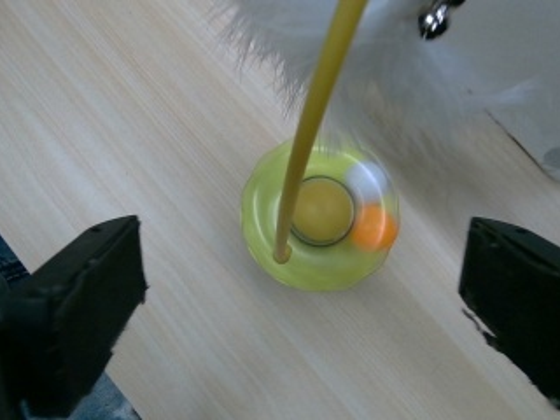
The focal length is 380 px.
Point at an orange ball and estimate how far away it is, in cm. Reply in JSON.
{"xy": [373, 231], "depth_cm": 19.9}
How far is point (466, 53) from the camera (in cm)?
22.4
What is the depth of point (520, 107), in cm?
22.3
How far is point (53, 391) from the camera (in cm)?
6.4
